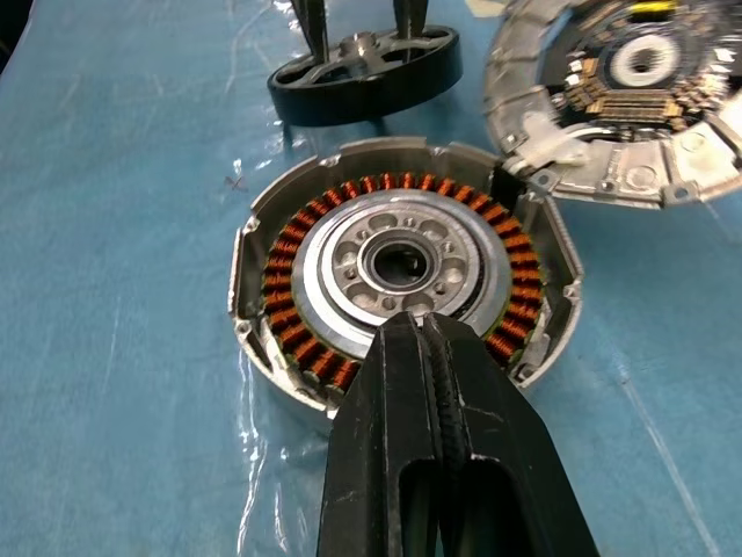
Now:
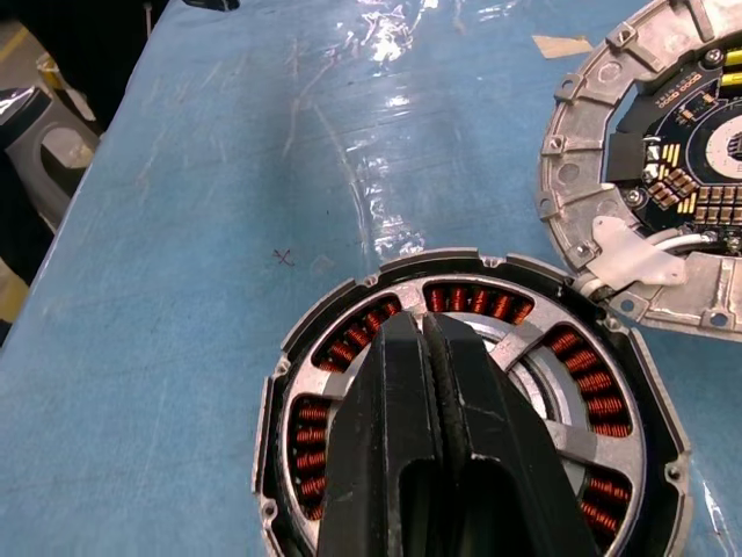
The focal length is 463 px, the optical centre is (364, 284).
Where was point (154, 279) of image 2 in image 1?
[94, 203]
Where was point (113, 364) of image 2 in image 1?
[55, 285]
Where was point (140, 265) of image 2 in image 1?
[75, 190]
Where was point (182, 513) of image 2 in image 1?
[152, 414]
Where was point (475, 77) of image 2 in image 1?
hidden
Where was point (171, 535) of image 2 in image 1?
[141, 434]
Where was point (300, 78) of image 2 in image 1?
[237, 17]
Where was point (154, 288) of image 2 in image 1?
[95, 212]
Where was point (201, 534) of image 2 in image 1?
[174, 430]
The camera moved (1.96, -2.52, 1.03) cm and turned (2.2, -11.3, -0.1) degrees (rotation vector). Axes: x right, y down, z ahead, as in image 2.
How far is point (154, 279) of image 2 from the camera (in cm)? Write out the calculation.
In image 1: (94, 203)
Lens distortion: small
With the camera's turn undone = (94, 203) rotated by (-2.2, 11.3, 0.1) degrees = (206, 227)
Parallax in x = 206 - 154 = 52 px
Pixels from centre = 206 - 364 = -158 px
Depth = (focal length · move right - pixels from centre · move ahead) / parallax = (463 · 1.96 - (-158) · 1.03) / 52 = (907.48 - (-162.74)) / 52 = 1070.22 / 52 = 20.6 cm
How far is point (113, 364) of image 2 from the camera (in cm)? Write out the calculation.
In image 1: (55, 285)
Lens distortion: small
With the camera's turn undone = (55, 285) rotated by (-2.2, 11.3, 0.1) degrees = (173, 301)
Parallax in y = 301 - 364 = -63 px
Pixels from centre = 301 - 284 = 17 px
Depth = (focal length · move down - pixels from centre · move ahead) / parallax = (463 · (-2.52) - 17 · 1.03) / (-63) = (-1166.76 - 17.51) / (-63) = -1184.27 / (-63) = 18.8 cm
